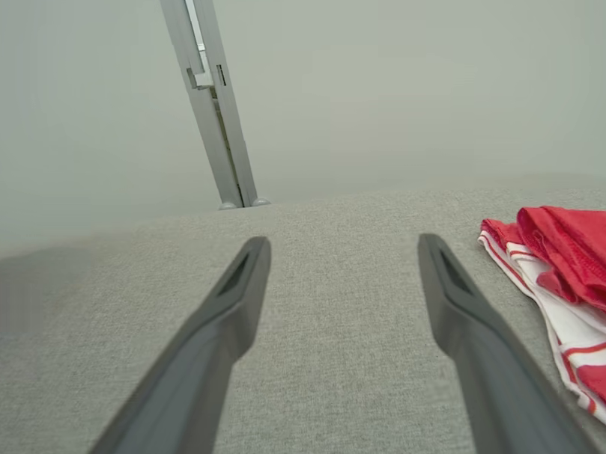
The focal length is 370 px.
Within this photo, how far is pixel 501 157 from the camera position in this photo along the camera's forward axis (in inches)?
27.73

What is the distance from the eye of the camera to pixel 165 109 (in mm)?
680

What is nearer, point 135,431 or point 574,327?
point 135,431

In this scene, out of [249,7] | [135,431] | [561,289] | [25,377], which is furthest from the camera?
[249,7]

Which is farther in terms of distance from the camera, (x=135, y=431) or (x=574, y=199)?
(x=574, y=199)

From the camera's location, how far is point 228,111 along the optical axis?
68.4cm

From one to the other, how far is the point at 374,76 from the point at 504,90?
240 mm

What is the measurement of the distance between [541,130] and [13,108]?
98.4 centimetres

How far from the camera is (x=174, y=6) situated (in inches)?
23.59

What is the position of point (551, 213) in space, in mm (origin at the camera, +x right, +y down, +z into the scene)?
(188, -10, 265)

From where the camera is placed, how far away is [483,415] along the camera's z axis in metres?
0.06

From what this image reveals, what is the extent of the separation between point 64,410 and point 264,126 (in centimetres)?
55.6

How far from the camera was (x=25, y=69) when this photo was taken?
0.65 meters

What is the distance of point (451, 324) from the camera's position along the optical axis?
8.1cm

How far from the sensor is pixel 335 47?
2.036ft

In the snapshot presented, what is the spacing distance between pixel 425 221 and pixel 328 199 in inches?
4.92

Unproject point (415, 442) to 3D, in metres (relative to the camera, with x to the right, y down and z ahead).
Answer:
(0.057, 0.110, 0.186)

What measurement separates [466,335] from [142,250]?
37.0cm

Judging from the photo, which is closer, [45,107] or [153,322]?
[153,322]

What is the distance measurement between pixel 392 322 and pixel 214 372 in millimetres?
198

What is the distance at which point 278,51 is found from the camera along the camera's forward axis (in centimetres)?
62.9

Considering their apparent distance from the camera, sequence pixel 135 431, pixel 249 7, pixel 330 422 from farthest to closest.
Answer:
pixel 249 7
pixel 330 422
pixel 135 431

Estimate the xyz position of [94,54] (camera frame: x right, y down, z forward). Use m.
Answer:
(-0.354, -0.292, 0.637)
